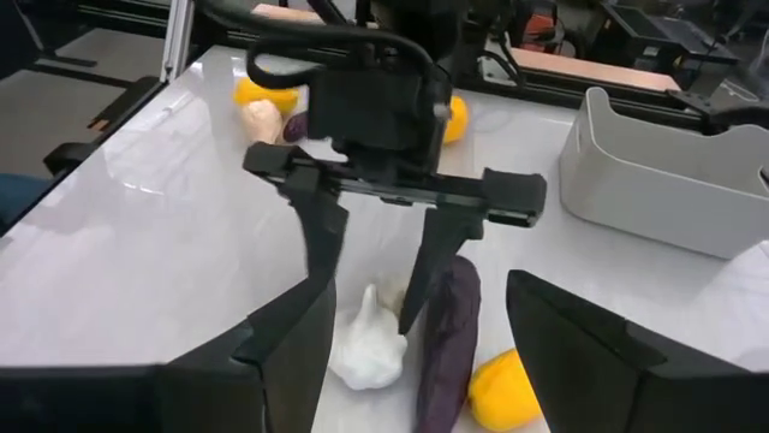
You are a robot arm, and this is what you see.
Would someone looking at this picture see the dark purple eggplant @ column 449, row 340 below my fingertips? yes
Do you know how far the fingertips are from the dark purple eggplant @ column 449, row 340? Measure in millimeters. 158
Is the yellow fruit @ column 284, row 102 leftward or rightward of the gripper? left
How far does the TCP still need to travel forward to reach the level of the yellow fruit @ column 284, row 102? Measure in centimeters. 35.4
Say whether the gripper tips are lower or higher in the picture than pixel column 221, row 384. higher
